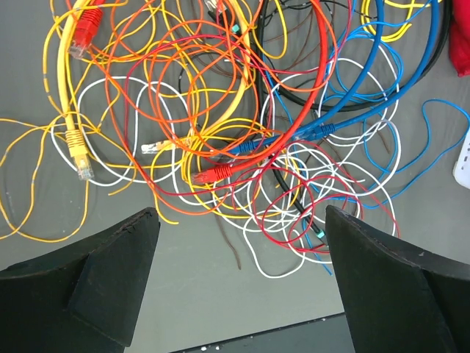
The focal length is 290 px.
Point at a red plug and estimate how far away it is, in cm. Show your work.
Pixel: (87, 27)
Edges: (76, 29), (94, 35)
Apparent span = √((94 − 76)² + (35 − 29)²) = 19 px
Physical span ≈ 1.4 cm
Depth = focal length × physical span ÷ apparent span = 290 × 1.4 ÷ 19 = 21.4 cm
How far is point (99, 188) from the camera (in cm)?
26.5
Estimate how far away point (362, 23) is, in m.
0.306
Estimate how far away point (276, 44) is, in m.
0.287
